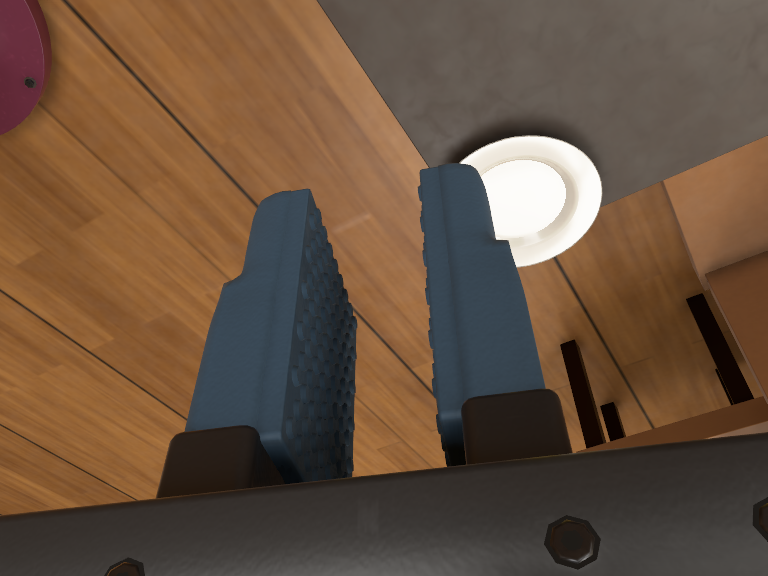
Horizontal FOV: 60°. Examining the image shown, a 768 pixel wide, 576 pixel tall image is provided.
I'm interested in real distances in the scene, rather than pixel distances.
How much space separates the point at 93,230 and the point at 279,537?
1.916 metres

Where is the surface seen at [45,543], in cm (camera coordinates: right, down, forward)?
(-3.6, 2.7, 7.0)

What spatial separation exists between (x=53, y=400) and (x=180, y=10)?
1554 mm

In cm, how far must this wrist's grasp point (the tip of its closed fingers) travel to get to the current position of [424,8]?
59.2

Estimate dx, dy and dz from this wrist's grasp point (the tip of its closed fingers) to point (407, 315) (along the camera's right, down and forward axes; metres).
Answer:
(0.072, 0.091, 1.925)

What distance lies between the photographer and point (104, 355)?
2179 mm

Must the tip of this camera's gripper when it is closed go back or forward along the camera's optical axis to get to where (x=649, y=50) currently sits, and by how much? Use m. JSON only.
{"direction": "forward", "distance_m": 0.558}

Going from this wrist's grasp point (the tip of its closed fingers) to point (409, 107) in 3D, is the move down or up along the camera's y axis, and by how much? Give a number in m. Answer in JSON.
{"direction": "up", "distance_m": 0.192}

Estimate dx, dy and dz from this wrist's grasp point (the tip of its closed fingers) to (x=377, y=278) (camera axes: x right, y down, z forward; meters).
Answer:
(-0.019, -0.021, 1.813)

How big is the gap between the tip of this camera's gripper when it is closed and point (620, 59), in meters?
0.659

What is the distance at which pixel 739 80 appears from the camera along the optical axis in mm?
714

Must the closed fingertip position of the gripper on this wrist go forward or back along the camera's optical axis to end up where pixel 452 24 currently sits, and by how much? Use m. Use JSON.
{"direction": "forward", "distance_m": 0.537}

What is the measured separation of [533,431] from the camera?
7.4 cm

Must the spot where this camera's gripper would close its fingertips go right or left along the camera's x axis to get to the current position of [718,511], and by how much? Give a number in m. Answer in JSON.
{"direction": "right", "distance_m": 0.029}

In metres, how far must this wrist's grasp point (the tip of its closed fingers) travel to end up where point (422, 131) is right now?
0.648

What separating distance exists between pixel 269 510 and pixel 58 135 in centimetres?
175.8

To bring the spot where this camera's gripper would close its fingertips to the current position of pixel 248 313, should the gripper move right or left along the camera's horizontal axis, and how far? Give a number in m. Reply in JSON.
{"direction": "left", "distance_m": 0.020}

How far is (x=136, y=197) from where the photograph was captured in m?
1.731

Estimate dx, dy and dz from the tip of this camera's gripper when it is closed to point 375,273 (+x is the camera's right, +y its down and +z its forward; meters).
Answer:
(-0.025, -0.035, 1.798)

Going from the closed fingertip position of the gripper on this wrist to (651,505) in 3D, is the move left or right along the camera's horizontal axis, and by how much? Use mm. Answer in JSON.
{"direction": "right", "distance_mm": 24}
